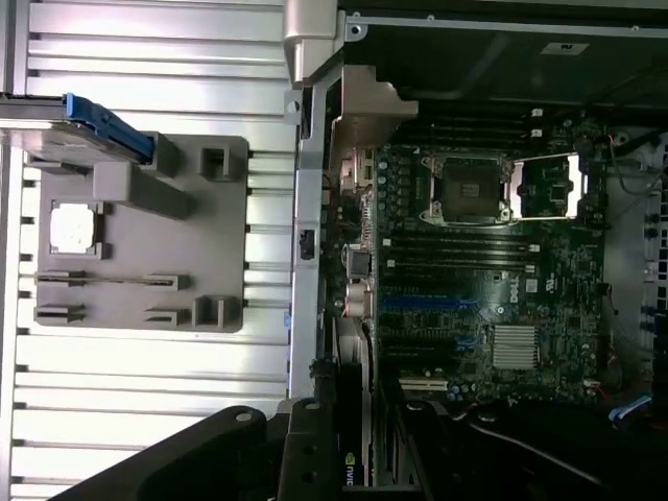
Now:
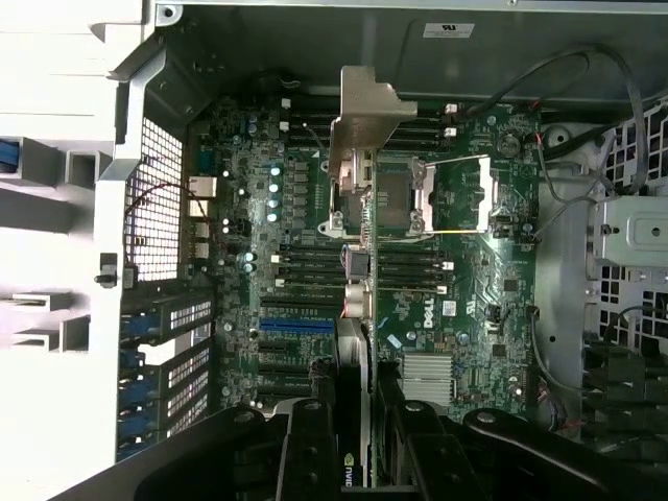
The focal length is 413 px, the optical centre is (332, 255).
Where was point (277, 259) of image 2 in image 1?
[388, 242]
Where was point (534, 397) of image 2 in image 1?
[605, 361]
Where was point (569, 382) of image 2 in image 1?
[630, 350]
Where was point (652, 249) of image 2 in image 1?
out of view
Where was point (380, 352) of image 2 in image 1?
[473, 324]
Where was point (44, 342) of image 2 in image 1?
[171, 319]
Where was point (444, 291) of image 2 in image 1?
[532, 270]
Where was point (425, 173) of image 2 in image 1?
[513, 169]
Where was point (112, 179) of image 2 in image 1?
[309, 168]
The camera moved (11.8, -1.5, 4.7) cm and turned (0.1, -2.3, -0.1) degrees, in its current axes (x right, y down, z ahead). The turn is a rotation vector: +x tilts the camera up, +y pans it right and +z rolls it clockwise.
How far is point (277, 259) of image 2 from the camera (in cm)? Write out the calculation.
Match in image 1: (388, 242)
Lens distortion: small
With the camera's turn undone = (388, 242) rotated by (-0.1, 2.3, 0.1) degrees = (405, 243)
Shift in x = 405 − 277 = 128 px
Pixels from centre = 405 − 332 = 73 px
Depth = (focal length × move right − pixels from centre × move ahead) / shift = (413 × 11.8 − 73 × 4.7) / 128 = (4873.4 − 343.1) / 128 = 4530.3 / 128 = 35.4 cm
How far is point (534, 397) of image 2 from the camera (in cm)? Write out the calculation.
Match in image 1: (605, 361)
Lens distortion: small
With the camera's turn undone = (605, 361) rotated by (-0.1, 2.3, 0.1) degrees = (629, 365)
Shift in x = 629 − 534 = 95 px
Pixels from centre = 629 − 332 = 297 px
Depth = (focal length × move right − pixels from centre × move ahead) / shift = (413 × 11.8 − 297 × 4.7) / 95 = (4873.4 − 1395.9) / 95 = 3477.5 / 95 = 36.6 cm
